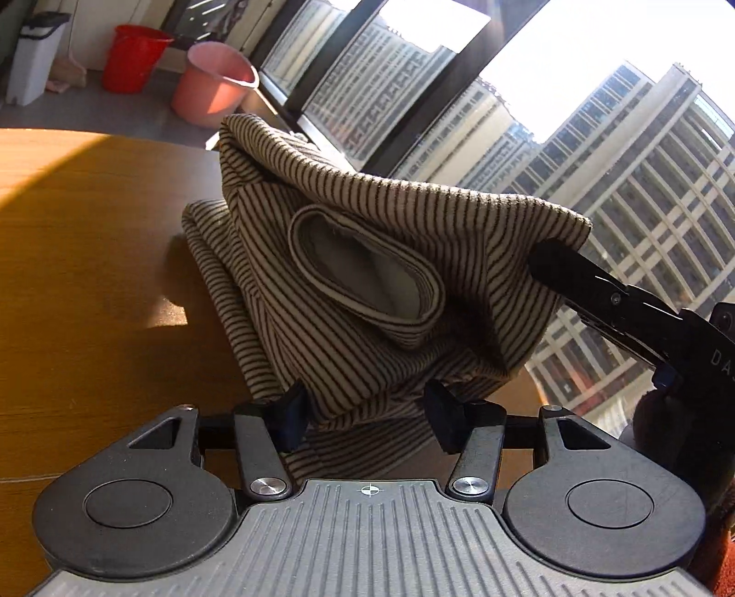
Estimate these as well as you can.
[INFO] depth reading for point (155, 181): 0.20m
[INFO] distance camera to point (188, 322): 0.16m
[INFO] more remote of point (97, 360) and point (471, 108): point (471, 108)
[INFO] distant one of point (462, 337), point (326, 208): point (462, 337)
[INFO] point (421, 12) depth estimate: 1.03m
